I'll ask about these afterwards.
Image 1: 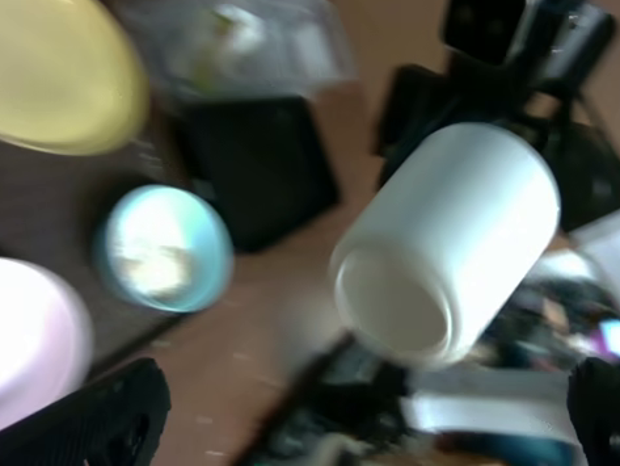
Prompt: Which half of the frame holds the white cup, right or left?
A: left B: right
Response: B

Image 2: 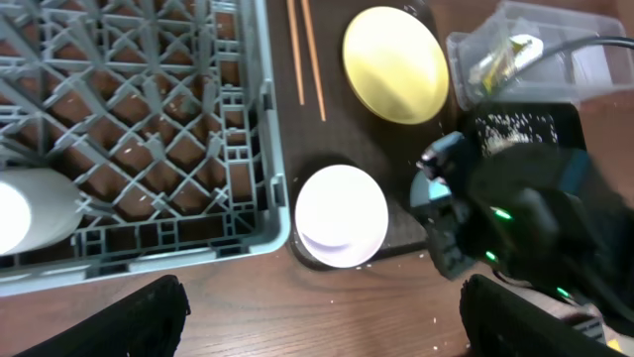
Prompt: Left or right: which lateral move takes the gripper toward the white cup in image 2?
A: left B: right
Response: A

